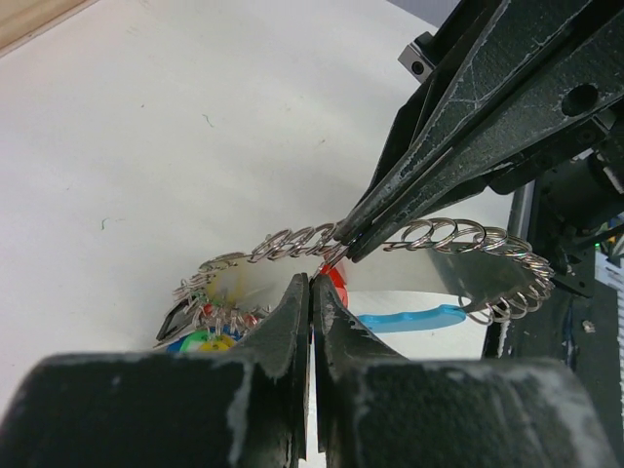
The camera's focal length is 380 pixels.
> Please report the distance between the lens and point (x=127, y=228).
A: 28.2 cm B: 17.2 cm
A
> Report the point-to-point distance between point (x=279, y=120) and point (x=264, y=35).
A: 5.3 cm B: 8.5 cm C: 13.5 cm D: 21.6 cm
C
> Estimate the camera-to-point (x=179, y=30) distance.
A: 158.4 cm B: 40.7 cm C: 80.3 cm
B
